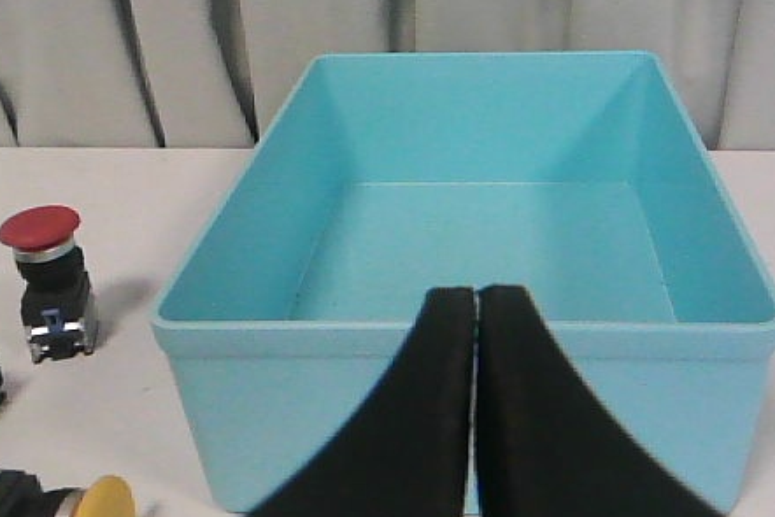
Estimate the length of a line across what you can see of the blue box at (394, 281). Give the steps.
Actual size ~ 23.7 cm
Opposite edges: (172, 281), (770, 281)
Size in the image = 770 - 172 = 598 px
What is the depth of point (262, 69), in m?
0.644
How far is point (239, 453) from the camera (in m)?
0.350
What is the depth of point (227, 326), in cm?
31.8
